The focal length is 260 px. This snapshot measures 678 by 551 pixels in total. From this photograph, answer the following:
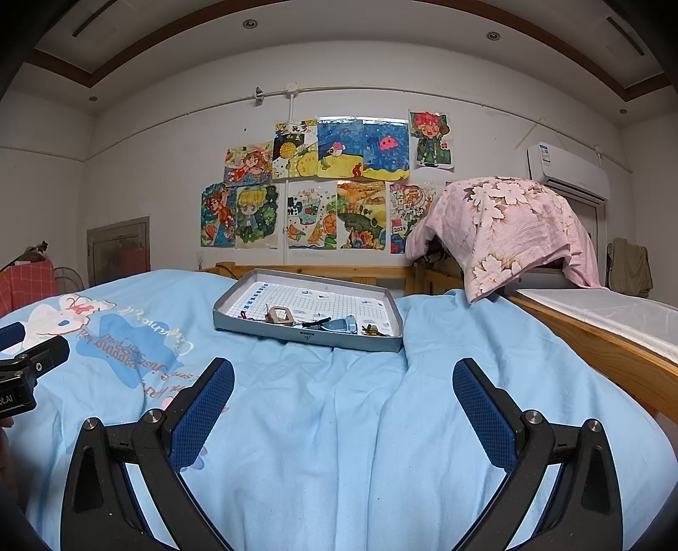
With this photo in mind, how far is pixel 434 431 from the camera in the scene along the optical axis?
200 mm

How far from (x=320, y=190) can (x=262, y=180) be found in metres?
0.332

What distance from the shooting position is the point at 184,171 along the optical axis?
1.306m

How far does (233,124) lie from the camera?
4.096ft

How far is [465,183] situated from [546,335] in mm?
564

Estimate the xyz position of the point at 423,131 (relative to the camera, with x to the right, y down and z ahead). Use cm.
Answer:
(45.6, -85.6, 120.6)

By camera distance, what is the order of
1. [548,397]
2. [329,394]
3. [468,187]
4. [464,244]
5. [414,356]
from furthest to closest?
[468,187] → [464,244] → [414,356] → [329,394] → [548,397]

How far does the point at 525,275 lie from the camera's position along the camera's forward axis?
54.1 centimetres

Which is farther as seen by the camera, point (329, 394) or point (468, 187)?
point (468, 187)

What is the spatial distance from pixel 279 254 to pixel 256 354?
1.024 meters

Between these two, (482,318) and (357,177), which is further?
(357,177)

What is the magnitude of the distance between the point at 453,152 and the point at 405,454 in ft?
4.836

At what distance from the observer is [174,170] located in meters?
1.306

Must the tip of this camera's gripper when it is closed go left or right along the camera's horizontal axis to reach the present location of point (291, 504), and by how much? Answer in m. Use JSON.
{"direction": "left", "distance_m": 0.037}

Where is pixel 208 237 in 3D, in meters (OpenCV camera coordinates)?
(-0.767, -0.289, 1.362)

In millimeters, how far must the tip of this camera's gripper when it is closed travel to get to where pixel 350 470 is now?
129

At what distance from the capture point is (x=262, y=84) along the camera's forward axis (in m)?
1.195

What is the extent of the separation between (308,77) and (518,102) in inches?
54.39

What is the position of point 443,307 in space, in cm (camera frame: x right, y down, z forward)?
(22.0, 4.3, 53.0)

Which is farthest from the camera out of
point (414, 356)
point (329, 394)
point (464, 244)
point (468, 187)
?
point (468, 187)

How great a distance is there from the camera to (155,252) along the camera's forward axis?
4.589 feet

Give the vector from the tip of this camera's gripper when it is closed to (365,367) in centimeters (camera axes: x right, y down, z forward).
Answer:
(3.3, 7.3, 21.4)

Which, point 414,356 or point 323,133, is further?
point 323,133

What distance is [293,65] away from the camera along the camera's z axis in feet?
3.816

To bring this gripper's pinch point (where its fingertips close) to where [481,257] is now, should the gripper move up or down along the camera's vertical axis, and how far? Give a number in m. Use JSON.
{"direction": "up", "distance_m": 0.103}

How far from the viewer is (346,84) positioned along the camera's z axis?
1177 mm

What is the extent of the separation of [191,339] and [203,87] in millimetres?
1800
